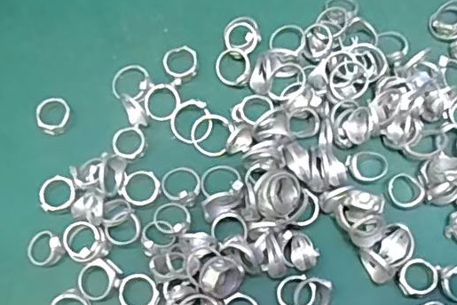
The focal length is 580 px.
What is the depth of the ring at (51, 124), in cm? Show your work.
Endpoints: (53, 97), (53, 135)
Physical size ≈ 2.4 cm
Size in the image = 135 − 97 = 38 px
Depth = focal length × physical size ÷ size in the image = 580 × 2.4 ÷ 38 = 36.6 cm
